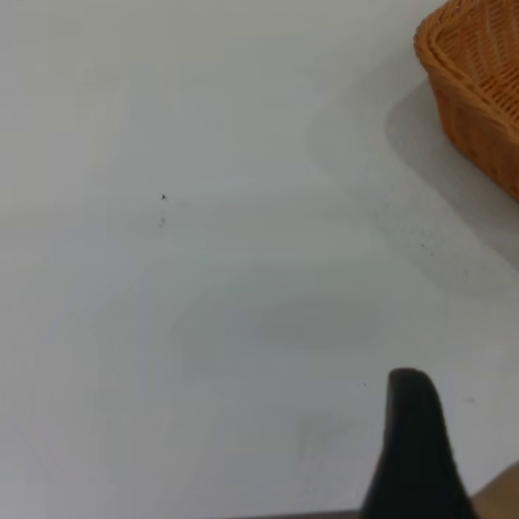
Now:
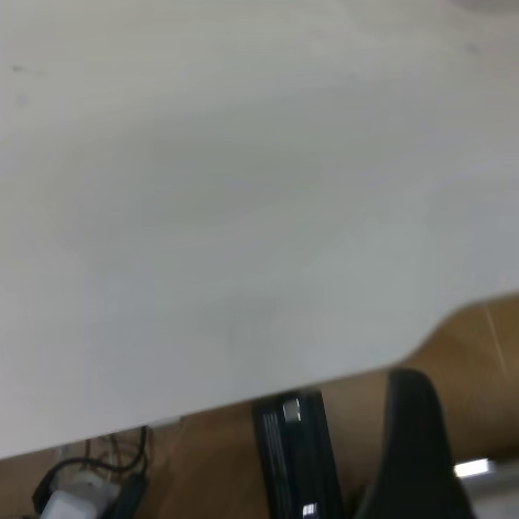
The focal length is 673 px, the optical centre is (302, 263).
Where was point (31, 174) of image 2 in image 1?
[151, 281]
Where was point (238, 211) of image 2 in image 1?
[322, 336]
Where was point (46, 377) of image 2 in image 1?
[125, 461]
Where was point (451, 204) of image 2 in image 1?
out of view
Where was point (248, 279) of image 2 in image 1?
[323, 399]
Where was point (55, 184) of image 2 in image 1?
[170, 292]
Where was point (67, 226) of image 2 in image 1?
[172, 328]
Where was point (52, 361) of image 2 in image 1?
[133, 447]
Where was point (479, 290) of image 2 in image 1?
out of view
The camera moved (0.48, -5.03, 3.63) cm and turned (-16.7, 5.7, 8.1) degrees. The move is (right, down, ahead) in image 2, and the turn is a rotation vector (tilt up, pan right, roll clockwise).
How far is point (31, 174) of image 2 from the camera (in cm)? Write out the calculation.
In image 1: (151, 281)
Lens distortion: small
With the camera's turn undone = (151, 281) rotated by (16.7, -5.7, -8.1) degrees = (63, 107)
Disparity in y = 107 - 174 = -67 px
Pixels from centre = 107 - 263 = -156 px
Depth = (focal length * move down - pixels from centre * move ahead) / disparity = (673 * (-5.03) - (-156) * 3.63) / (-67) = (-3385.19 - (-566.28)) / (-67) = -2818.91 / (-67) = 42.1 cm
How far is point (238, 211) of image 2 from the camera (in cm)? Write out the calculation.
In image 1: (322, 336)
Lens distortion: small
With the camera's turn undone = (322, 336) rotated by (16.7, -5.7, -8.1) degrees = (251, 140)
Disparity in y = 140 - 211 = -71 px
Pixels from centre = 140 - 263 = -123 px
Depth = (focal length * move down - pixels from centre * move ahead) / disparity = (673 * (-5.03) - (-123) * 3.63) / (-71) = (-3385.19 - (-446.49)) / (-71) = -2938.7 / (-71) = 41.4 cm
